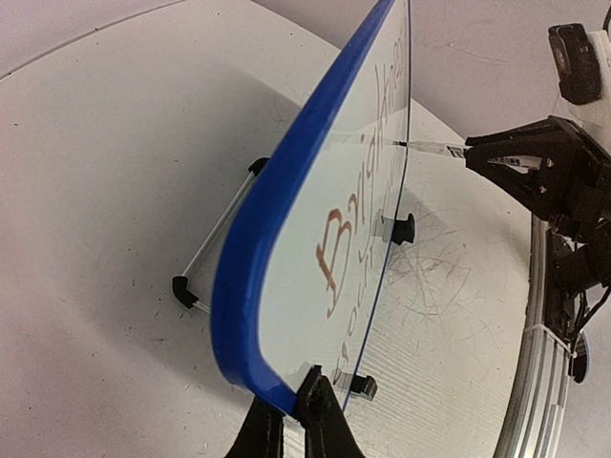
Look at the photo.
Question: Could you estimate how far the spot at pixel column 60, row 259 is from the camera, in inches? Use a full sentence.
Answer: The spot at pixel column 60, row 259 appears at a camera distance of 8.2 inches.

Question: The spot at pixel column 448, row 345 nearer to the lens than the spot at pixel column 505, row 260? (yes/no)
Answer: yes

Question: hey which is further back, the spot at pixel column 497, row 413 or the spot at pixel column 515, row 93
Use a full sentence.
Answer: In this photo, of the spot at pixel column 497, row 413 and the spot at pixel column 515, row 93, the more distant one is the spot at pixel column 515, row 93.

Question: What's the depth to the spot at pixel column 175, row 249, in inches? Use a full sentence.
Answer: The spot at pixel column 175, row 249 appears at a camera distance of 9.7 inches.

